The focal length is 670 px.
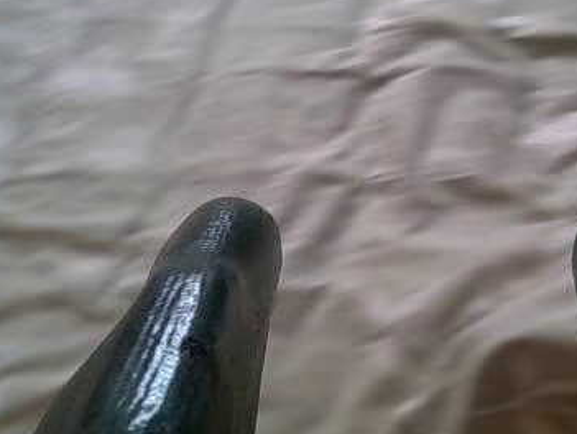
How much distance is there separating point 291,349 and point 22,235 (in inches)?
8.58

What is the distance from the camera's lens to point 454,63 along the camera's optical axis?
1.882 feet

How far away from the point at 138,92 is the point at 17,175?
0.397 ft

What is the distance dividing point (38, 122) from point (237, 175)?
7.27 inches

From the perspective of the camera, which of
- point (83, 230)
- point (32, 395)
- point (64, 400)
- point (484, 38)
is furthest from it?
point (484, 38)

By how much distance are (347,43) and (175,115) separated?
17.2 cm

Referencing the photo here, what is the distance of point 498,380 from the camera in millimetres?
326

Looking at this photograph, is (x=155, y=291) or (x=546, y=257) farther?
(x=546, y=257)

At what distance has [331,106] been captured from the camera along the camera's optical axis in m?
0.55

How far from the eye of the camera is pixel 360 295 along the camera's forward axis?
0.42 metres

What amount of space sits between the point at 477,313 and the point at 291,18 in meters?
0.37

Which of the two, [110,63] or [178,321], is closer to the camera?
[178,321]

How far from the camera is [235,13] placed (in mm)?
657

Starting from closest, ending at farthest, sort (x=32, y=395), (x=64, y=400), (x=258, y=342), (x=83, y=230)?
(x=64, y=400), (x=258, y=342), (x=32, y=395), (x=83, y=230)

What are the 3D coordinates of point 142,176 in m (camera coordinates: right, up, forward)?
(-0.109, 0.031, 0.520)

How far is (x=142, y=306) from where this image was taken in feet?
0.24

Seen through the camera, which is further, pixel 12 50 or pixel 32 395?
pixel 12 50

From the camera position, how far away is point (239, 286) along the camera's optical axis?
0.254 feet

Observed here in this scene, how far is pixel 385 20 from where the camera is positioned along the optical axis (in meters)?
0.62

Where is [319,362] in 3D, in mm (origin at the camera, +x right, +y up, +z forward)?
(19, -86, 396)

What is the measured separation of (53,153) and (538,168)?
0.38 m

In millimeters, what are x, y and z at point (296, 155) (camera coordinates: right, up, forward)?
(7, 48, 518)

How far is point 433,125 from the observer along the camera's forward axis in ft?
1.72
